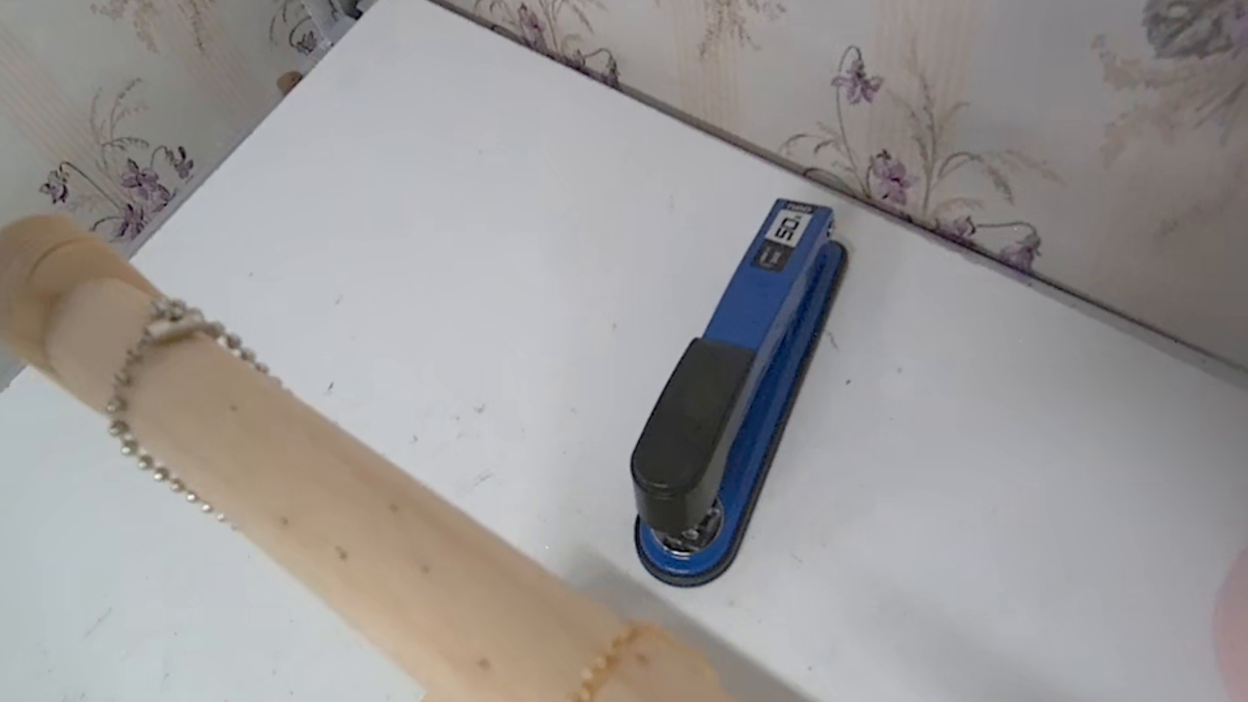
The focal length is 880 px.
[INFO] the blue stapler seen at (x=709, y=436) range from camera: 12 in.
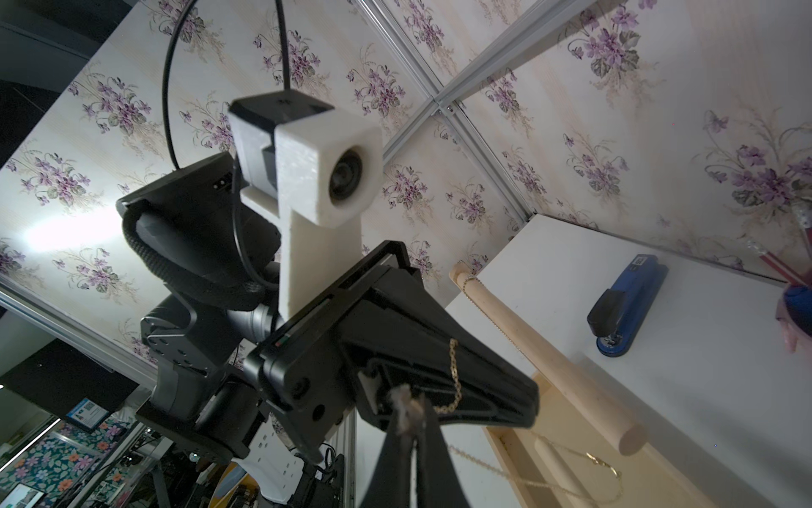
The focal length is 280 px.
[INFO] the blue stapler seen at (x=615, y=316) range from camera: 15 in.
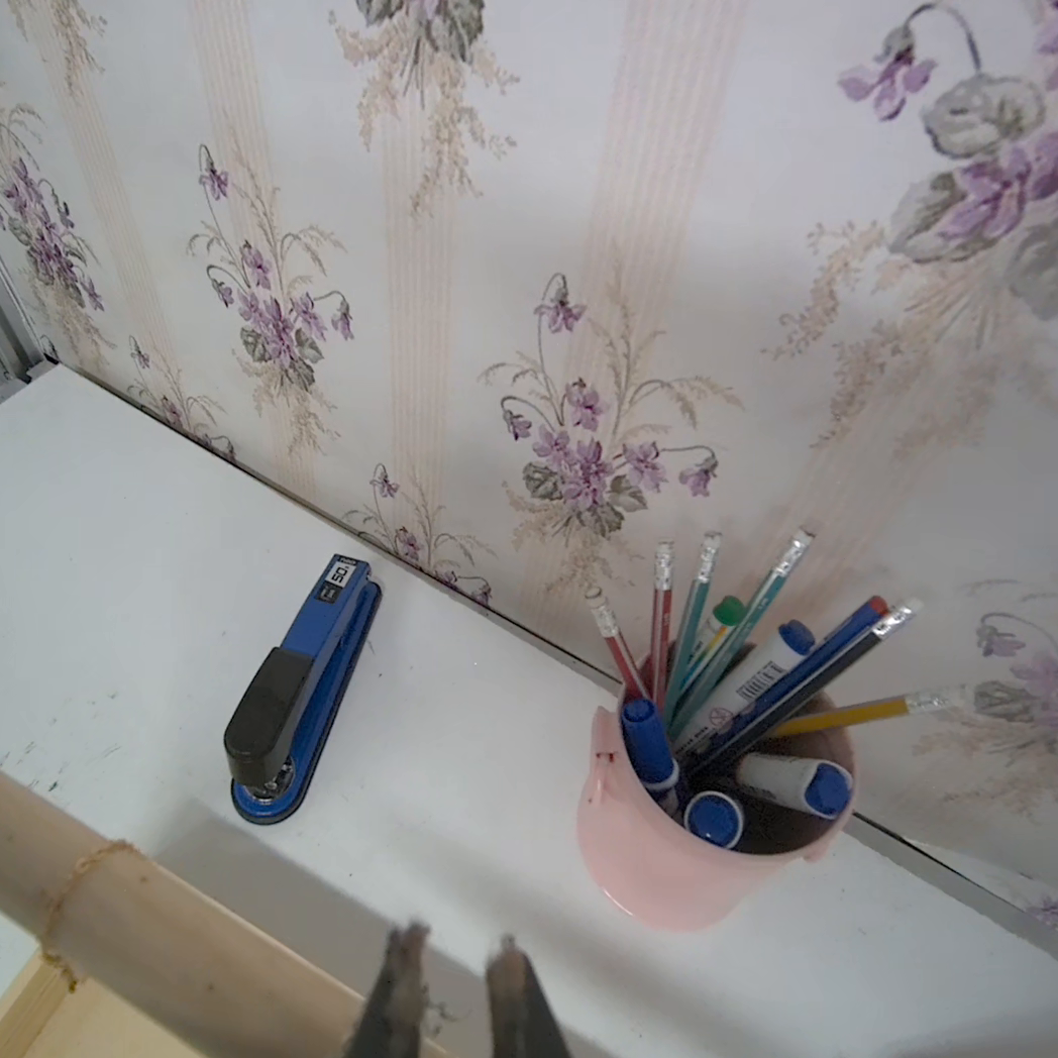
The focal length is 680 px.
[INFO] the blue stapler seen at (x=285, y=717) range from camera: 14 in.
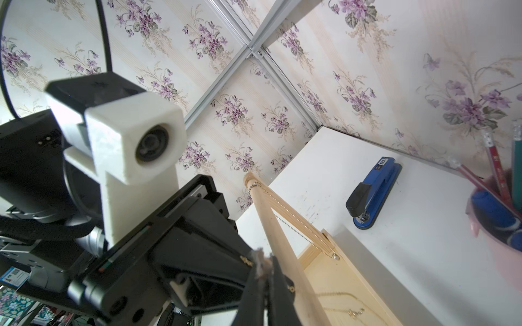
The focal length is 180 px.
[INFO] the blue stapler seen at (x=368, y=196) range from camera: 14 in.
